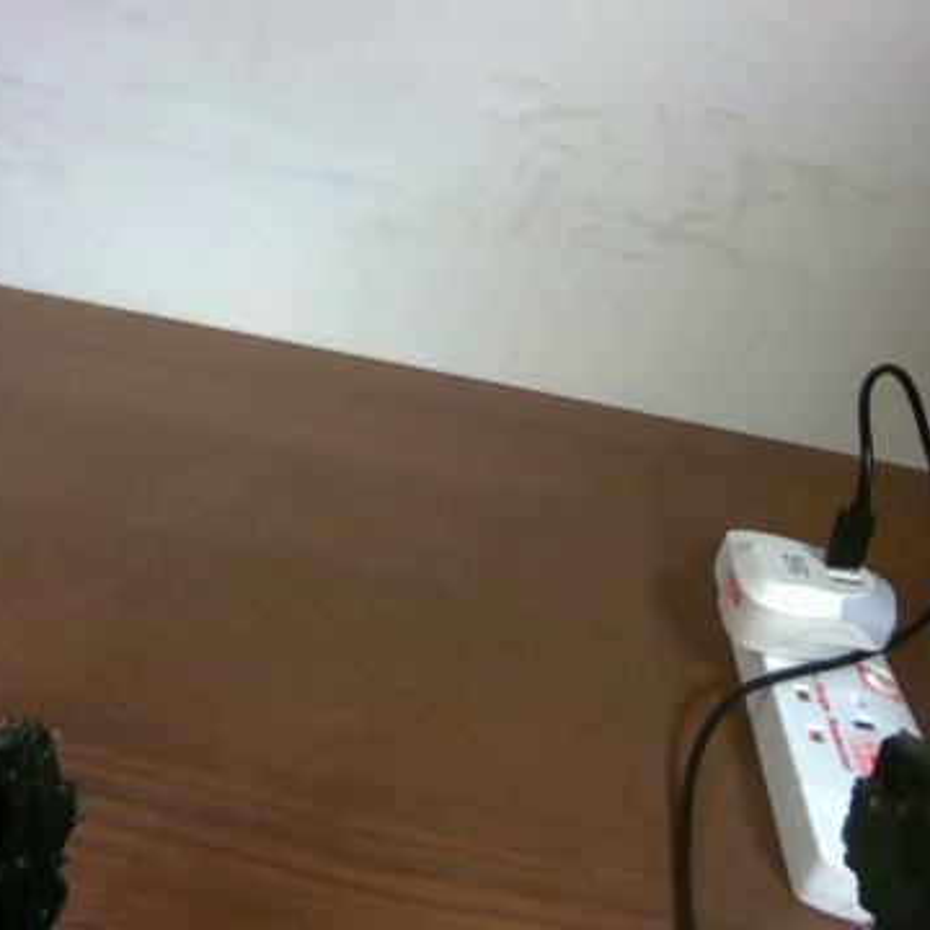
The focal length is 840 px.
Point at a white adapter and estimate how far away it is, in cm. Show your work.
Position in the image: (802, 608)
Endpoints: (718, 585), (895, 620)
Size in pixels = sqrt((895 - 718)^2 + (620 - 585)^2) = 180 px
True size: about 7.4 cm
Distance = focal length * true size / size in pixels = 840 * 7.4 / 180 = 34.5 cm
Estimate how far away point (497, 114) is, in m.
0.540
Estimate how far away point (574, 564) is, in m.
0.440
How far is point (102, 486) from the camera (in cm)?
42.7
